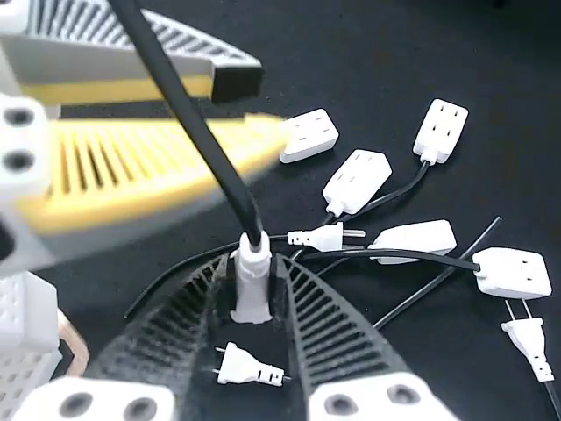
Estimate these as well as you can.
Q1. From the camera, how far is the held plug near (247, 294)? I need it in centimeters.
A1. I'd estimate 12 centimeters.

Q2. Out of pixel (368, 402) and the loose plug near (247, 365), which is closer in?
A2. Pixel (368, 402) is closest.

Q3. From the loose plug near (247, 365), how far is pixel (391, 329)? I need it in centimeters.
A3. Around 10 centimeters.

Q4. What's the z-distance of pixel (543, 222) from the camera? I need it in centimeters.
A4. Roughly 30 centimeters.

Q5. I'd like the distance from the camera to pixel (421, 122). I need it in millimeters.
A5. 339 millimeters from the camera.

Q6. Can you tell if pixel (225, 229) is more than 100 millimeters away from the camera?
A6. yes

